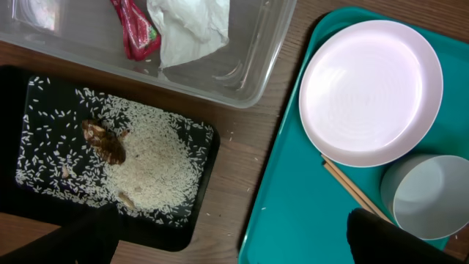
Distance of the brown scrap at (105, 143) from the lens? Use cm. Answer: 30.4 cm
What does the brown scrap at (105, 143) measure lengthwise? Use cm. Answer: 7.3 cm
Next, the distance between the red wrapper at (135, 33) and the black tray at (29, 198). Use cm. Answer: 28.0 cm
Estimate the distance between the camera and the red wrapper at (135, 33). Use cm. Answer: 27.3 cm
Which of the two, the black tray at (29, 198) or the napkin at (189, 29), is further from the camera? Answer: the black tray
